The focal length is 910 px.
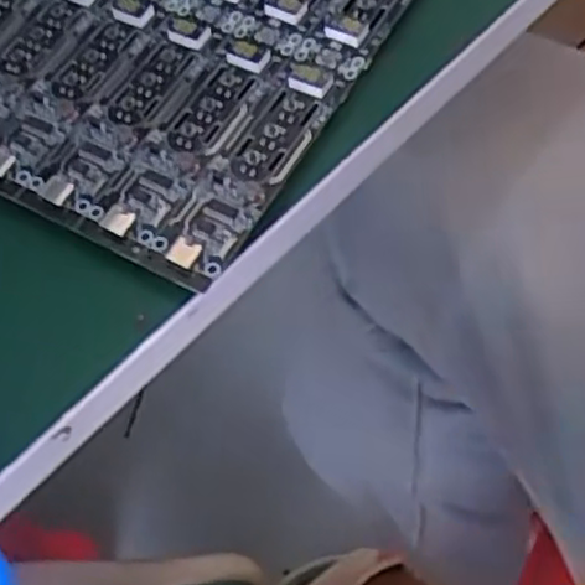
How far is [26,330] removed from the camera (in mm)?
274

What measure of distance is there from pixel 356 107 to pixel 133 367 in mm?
111

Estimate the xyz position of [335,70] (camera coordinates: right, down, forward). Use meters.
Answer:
(0.014, -0.073, 0.297)

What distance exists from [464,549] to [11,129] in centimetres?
42.0

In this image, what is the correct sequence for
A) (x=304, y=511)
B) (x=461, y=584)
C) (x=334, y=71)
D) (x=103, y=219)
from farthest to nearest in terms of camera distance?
1. (x=304, y=511)
2. (x=461, y=584)
3. (x=334, y=71)
4. (x=103, y=219)

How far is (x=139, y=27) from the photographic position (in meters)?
0.308

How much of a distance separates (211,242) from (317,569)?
0.628m

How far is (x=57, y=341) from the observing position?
0.271 metres

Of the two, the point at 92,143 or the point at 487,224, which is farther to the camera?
the point at 487,224

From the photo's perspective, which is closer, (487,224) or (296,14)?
(296,14)

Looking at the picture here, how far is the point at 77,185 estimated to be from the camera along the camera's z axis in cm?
27.6

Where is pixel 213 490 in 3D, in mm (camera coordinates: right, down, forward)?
(-77, 191, 885)

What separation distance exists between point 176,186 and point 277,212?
3.2cm

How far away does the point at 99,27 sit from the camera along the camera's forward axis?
0.309 metres

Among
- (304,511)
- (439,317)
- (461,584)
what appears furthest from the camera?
(304,511)

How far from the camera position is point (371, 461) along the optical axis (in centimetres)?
58.6

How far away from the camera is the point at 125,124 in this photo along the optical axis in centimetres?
28.7

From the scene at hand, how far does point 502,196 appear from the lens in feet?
1.255

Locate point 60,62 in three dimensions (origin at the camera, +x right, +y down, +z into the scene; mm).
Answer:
(-79, -78, 302)

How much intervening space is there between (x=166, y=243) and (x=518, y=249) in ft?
0.578

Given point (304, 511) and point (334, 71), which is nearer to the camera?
point (334, 71)

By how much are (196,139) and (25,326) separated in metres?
0.079

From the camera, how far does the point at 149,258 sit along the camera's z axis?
263 mm
